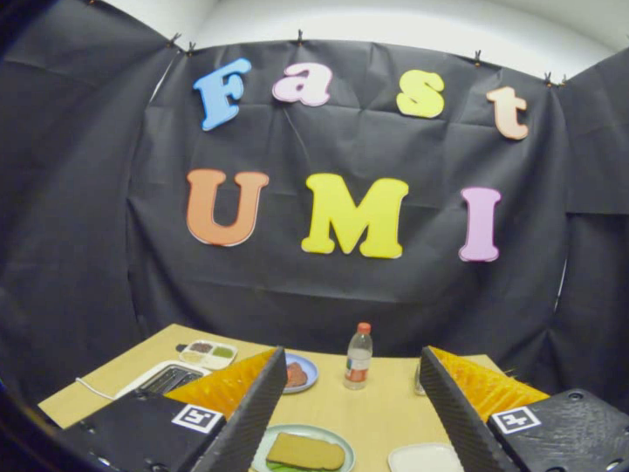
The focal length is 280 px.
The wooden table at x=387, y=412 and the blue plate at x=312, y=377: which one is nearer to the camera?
The nearer one is the wooden table.

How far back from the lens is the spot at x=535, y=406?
Somewhere near 5.3 cm.

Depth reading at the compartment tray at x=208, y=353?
Somewhere near 73.7 cm.

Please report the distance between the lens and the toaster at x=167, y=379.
It's 40.5 cm away.

